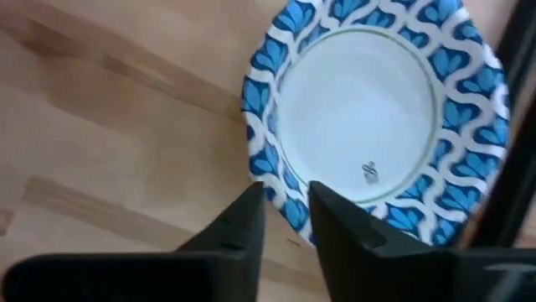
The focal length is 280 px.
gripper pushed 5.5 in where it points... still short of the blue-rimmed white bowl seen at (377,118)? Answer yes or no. no
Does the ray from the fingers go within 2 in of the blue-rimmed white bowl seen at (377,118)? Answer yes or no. no
